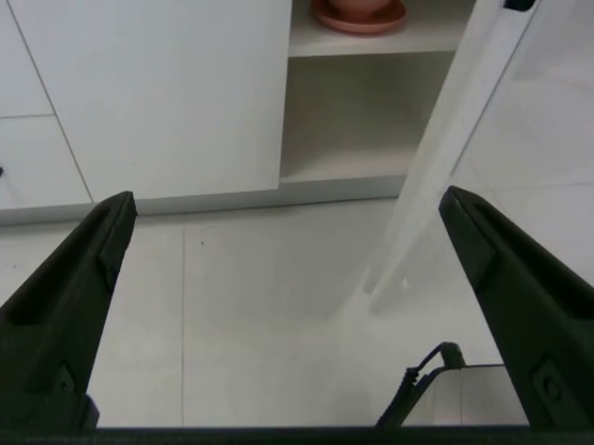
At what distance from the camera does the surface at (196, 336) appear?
About 71.2 centimeters.
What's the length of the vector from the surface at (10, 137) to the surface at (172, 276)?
About 36.4 centimeters.
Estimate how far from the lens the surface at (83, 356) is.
About 8.7 centimeters.
